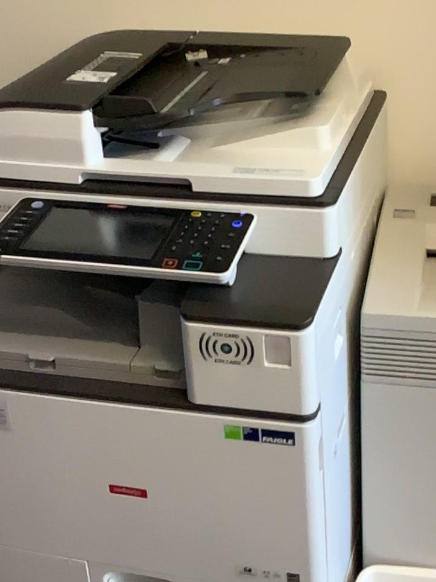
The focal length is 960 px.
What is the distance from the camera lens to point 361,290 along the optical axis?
1.53m

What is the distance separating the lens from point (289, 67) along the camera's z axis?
171 centimetres

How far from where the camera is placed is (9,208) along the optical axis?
4.86ft

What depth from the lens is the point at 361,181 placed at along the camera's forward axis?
1.48 m

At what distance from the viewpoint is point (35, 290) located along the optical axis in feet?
5.14

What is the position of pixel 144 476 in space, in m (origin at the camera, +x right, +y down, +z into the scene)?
(-0.11, 0.27, 1.47)

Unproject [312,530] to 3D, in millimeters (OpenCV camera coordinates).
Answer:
(144, 362, 1494)

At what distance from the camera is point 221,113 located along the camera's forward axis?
1.57 meters

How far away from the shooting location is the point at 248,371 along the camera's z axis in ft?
4.32

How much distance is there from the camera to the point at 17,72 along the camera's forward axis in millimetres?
1950

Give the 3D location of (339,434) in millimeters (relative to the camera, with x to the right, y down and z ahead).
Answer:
(201, 237, 1608)

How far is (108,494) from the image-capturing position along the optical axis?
151cm
